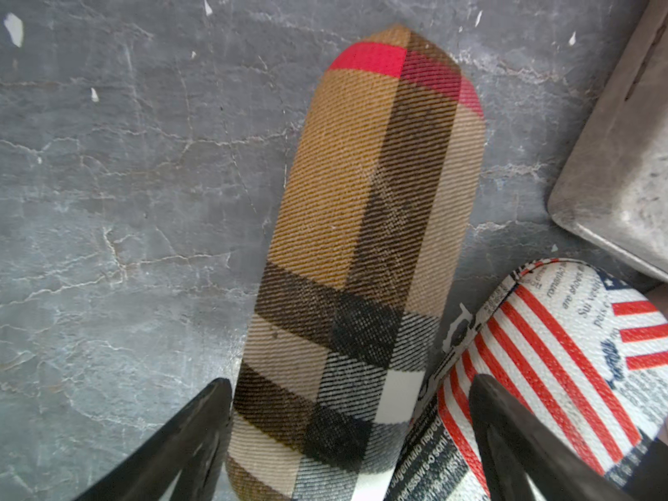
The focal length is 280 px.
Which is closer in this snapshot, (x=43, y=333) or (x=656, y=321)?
(x=656, y=321)

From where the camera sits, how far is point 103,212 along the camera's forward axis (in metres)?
0.12

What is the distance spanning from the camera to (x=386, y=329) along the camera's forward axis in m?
0.08

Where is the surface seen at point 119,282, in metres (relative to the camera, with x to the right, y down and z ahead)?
(-0.089, 0.012, 0.124)

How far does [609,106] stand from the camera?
95 mm

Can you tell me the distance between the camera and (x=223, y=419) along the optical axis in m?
0.09

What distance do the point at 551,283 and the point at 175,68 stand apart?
159mm

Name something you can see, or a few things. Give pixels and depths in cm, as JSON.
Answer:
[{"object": "flag-print case", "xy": [559, 347], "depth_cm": 9.0}, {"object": "brown plaid case", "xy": [364, 260], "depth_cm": 7.9}]

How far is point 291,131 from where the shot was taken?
0.11m

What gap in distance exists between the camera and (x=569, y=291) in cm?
9.2

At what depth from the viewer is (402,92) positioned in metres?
0.07

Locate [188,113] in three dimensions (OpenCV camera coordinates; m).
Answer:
(-0.057, -0.051, 0.113)

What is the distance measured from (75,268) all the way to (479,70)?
183 mm

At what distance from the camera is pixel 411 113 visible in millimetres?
74

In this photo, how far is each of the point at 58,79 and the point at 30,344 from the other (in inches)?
4.04

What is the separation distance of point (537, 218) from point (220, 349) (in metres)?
0.15

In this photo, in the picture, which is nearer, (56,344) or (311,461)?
(311,461)
